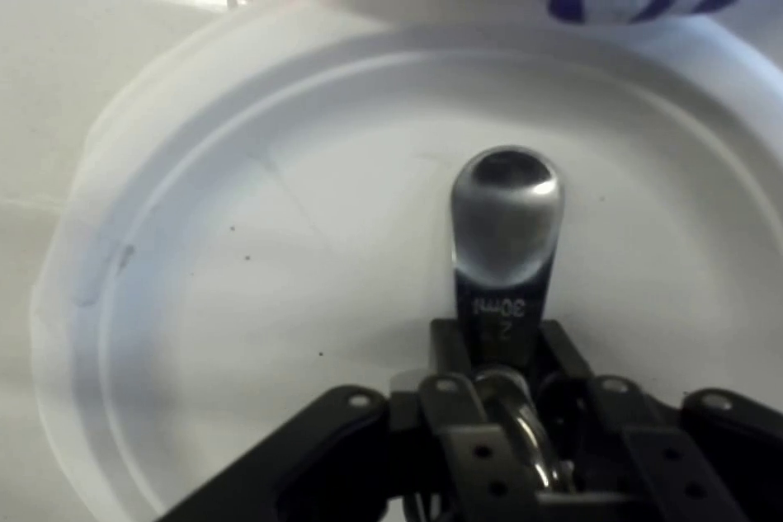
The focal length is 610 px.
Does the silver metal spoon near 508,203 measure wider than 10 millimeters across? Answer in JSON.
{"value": true}

